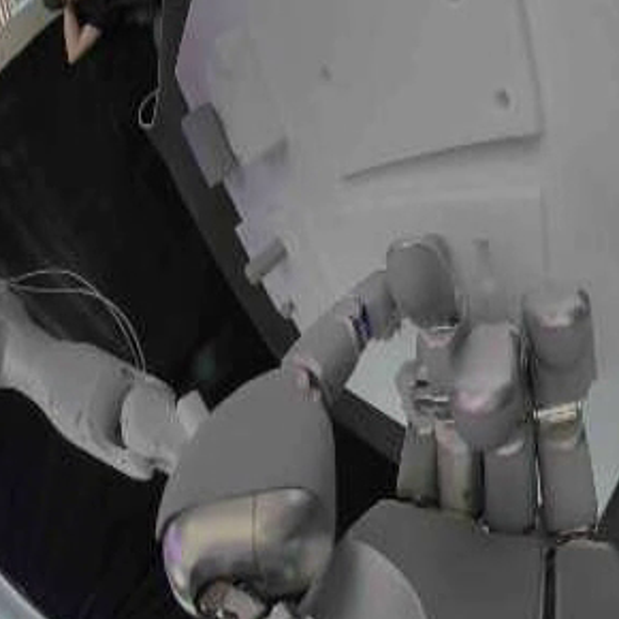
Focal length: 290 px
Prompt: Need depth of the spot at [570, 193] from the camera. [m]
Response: 0.07 m

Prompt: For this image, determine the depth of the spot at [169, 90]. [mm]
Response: 362 mm

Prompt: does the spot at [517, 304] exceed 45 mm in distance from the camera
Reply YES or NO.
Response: YES

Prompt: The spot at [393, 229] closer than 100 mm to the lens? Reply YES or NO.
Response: NO

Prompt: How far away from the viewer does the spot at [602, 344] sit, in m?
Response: 0.08 m

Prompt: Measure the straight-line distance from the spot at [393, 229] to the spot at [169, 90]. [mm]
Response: 396 mm

